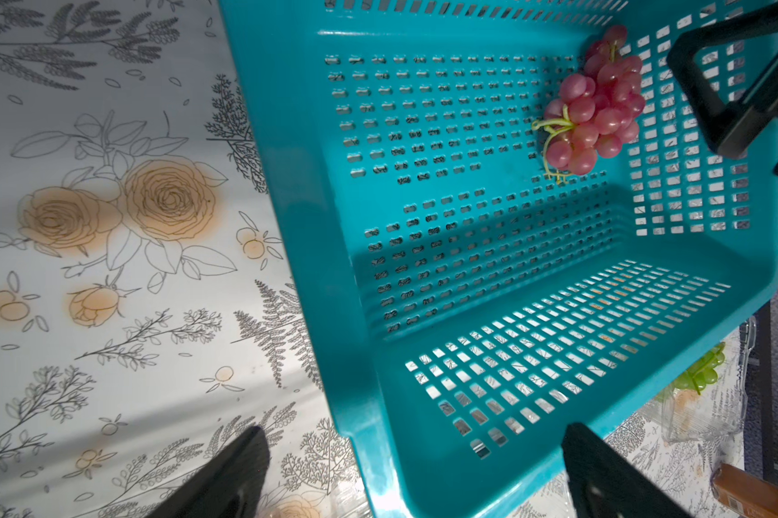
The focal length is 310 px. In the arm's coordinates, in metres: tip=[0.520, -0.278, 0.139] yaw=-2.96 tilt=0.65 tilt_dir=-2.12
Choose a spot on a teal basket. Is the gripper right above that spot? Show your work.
Teal basket: at (511, 303)
Where the gripper would land: (389, 413)
Error right in the image ≈ 0.138 m
Error up in the image ≈ 0.021 m
Image right, in the arm's axes = (cos(yaw), sin(yaw)) = (cos(-2.96), sin(-2.96)) = (-0.984, -0.181)
Image up, in the arm's axes = (-sin(yaw), cos(yaw)) = (0.181, -0.984)
Move = error right × image right + error up × image up = 0.138 × (-0.984, -0.181) + 0.021 × (0.181, -0.984) = (-0.132, -0.046) m
New position = tip + move = (0.520, -0.278) + (-0.132, -0.046) = (0.388, -0.324) m
Distance to move = √((-0.132)² + (-0.046)²) = 0.140 m
Lined up (within 0.02 m)? 0.140 ≥ 0.02, so no
